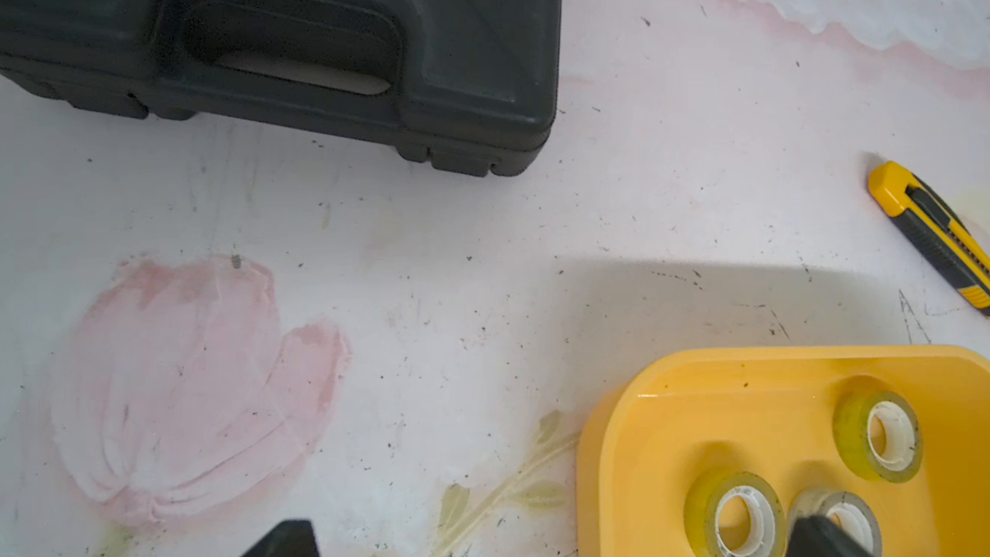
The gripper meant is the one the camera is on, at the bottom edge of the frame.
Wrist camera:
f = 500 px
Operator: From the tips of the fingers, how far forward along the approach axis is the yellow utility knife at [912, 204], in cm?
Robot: 25.7 cm
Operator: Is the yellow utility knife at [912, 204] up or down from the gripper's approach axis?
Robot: down
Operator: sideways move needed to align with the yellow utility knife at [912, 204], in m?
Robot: 0.244 m to the right
